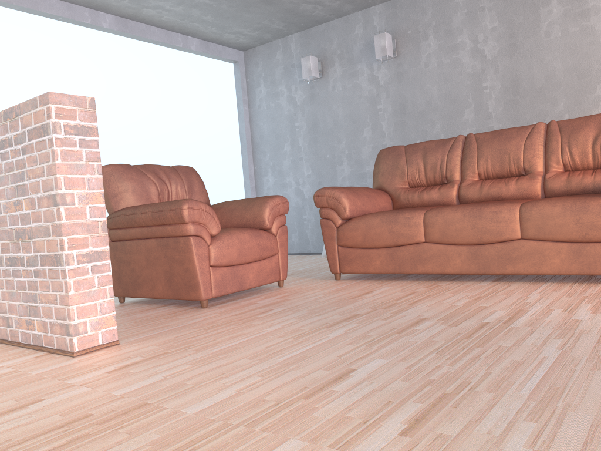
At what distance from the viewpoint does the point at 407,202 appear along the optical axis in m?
3.87

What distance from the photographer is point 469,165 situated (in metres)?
3.68

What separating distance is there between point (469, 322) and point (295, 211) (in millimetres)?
3985

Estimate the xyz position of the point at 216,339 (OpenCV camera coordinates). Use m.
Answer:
(-0.35, 0.48, 2.18)

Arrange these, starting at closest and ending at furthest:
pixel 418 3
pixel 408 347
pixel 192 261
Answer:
pixel 408 347 < pixel 192 261 < pixel 418 3

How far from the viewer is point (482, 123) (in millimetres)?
4635

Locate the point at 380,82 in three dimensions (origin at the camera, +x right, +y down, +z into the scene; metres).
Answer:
(0.80, -1.43, 5.20)

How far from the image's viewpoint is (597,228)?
260cm

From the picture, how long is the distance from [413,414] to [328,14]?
4.82 meters

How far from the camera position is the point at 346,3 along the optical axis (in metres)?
5.06

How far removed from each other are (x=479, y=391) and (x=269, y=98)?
517 cm

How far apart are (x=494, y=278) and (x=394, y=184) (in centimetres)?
119

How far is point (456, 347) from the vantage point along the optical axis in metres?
1.75

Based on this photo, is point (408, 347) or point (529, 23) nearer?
point (408, 347)

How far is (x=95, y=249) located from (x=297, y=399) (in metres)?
1.20

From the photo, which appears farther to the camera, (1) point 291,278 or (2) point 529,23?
(2) point 529,23

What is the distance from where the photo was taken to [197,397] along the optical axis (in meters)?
1.48

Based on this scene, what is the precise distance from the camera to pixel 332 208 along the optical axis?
3.57 m

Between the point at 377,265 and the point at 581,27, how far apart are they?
2.61 metres

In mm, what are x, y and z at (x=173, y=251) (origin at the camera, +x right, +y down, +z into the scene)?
(-722, 145, 2959)

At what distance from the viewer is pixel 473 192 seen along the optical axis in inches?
141

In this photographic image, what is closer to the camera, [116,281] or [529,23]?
[116,281]

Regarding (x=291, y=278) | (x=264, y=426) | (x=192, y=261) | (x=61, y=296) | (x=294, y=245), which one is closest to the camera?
(x=264, y=426)
